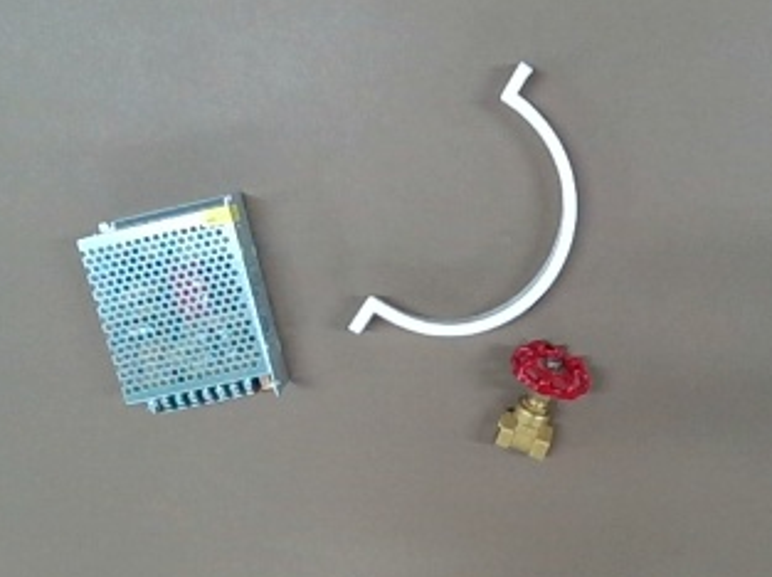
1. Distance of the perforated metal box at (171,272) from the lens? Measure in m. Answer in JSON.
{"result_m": 0.59}
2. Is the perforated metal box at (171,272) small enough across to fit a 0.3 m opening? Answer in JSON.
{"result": true}
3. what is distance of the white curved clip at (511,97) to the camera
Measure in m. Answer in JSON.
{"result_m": 0.58}
